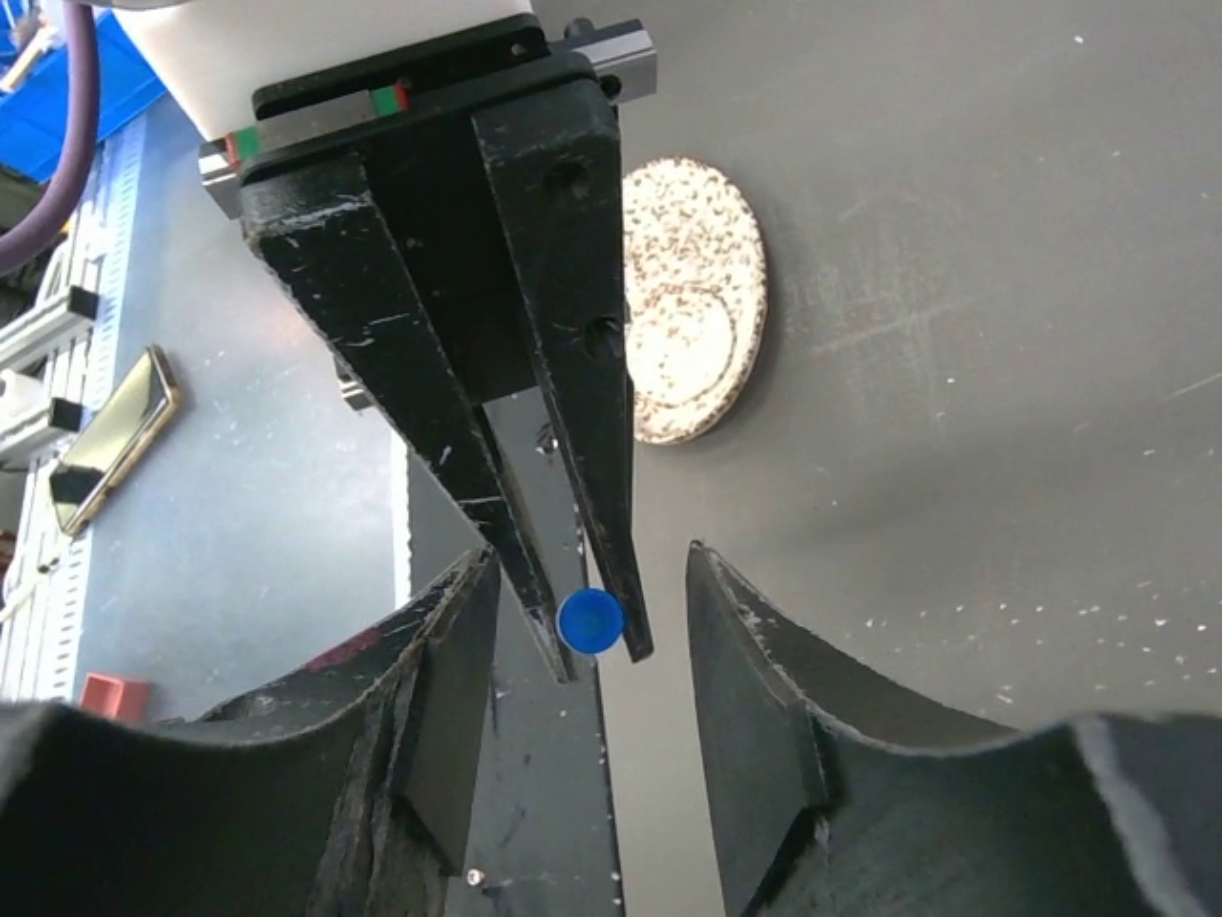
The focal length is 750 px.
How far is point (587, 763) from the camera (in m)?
0.36
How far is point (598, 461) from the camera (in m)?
0.16
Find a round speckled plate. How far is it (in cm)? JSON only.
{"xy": [694, 249], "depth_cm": 40.2}
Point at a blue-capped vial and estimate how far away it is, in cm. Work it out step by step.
Position in the image: (592, 612)
Endpoints: (568, 598), (614, 644)
Size in pixels = √((614 − 568)² + (644 − 598)²) = 65 px
True size ≈ 1.3 cm
Distance from the camera = focal length × true size ÷ size in pixels = 750 × 1.3 ÷ 65 = 15.0 cm
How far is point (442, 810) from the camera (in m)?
0.09
